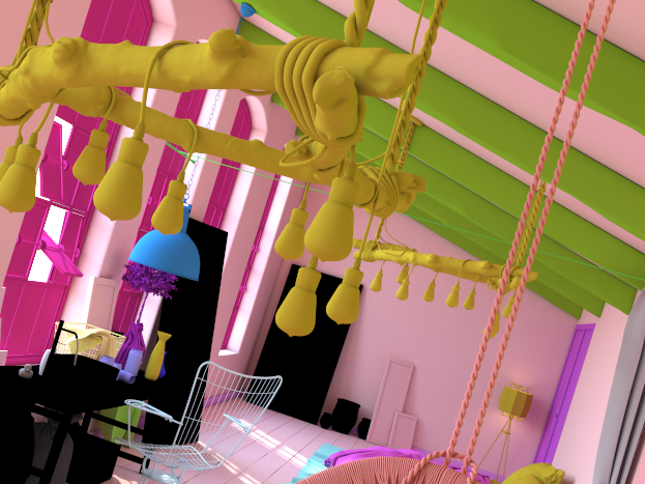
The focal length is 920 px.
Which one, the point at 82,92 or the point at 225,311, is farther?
the point at 225,311

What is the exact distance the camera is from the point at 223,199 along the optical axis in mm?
10777

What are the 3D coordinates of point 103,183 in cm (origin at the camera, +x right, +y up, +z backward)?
(-46, 12, -190)

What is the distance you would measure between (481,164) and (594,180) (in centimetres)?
218

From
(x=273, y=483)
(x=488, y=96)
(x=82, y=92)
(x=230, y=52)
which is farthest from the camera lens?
(x=273, y=483)

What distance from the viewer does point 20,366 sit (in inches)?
238

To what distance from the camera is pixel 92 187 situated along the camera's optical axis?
23.1 ft

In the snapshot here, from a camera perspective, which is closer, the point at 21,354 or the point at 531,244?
the point at 21,354

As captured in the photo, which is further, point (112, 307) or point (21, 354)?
point (112, 307)

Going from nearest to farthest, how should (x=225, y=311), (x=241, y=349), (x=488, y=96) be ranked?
(x=488, y=96)
(x=225, y=311)
(x=241, y=349)

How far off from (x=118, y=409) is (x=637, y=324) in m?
4.45

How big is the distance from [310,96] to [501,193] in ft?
22.0

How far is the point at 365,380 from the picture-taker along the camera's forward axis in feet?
45.6

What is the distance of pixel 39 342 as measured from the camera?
6907mm

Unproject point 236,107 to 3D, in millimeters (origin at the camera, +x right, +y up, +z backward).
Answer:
(-880, 1372, -9430)

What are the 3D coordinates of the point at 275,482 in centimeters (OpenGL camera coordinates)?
(-45, -232, -877)

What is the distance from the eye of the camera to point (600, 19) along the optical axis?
13.4 ft

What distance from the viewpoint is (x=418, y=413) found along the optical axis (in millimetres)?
13750

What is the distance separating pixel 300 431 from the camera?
12433 mm

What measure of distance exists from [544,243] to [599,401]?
1.82m

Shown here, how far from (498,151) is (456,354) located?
7858 millimetres

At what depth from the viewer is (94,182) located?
288 cm

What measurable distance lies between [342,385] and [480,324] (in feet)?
7.45
